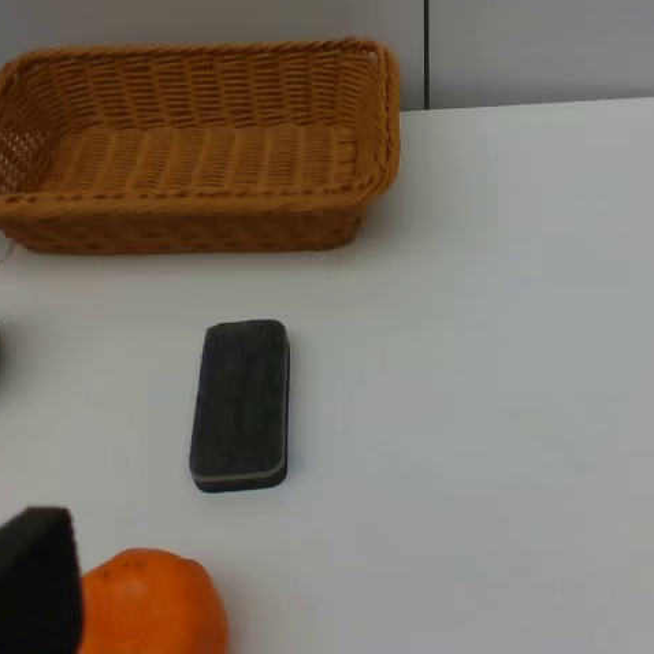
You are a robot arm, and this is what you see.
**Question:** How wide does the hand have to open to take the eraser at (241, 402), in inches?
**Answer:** Approximately 2.0 in.

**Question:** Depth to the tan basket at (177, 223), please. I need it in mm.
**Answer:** Approximately 518 mm.

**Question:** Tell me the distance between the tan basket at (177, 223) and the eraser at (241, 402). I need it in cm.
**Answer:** Approximately 13.4 cm.

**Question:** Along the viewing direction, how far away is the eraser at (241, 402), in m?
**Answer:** Approximately 0.451 m.

